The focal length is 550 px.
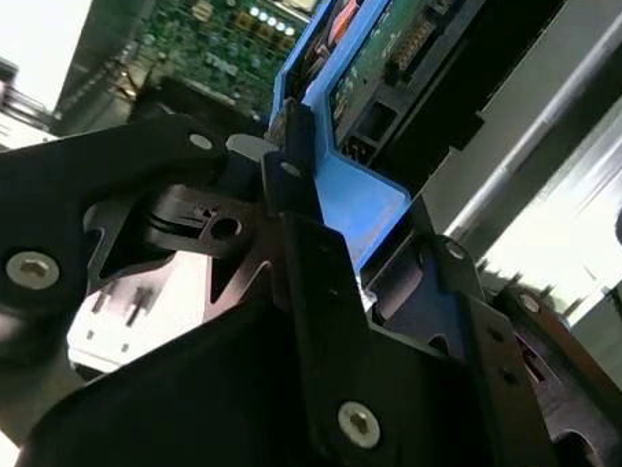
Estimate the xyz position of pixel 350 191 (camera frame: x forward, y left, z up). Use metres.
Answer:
(0.130, -0.009, 0.010)

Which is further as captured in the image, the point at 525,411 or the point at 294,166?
the point at 294,166

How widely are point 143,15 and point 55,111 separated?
0.462 ft

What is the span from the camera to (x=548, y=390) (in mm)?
108

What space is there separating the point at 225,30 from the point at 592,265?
1.397 feet

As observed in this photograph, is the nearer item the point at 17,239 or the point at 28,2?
the point at 17,239

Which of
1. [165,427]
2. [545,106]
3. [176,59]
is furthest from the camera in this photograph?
[176,59]

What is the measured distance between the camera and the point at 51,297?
0.215 feet

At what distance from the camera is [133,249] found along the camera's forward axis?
100mm

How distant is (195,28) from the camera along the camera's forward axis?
40.3cm

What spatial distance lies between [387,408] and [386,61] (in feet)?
0.280

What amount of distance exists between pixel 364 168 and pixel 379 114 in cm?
1.5

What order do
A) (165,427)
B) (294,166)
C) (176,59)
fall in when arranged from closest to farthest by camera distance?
(165,427) → (294,166) → (176,59)

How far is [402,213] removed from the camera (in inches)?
5.23

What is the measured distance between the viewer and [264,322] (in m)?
0.081

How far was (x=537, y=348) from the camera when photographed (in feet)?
0.368

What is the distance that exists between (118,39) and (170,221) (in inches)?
12.70

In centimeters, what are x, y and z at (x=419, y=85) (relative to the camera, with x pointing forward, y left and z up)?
(12.7, -2.6, 3.5)

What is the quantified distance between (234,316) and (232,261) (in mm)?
31

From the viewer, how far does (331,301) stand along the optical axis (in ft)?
0.271

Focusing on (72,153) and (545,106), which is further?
(545,106)

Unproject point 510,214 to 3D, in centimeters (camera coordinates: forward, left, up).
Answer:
(31.4, -11.5, 1.1)

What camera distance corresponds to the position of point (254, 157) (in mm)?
119
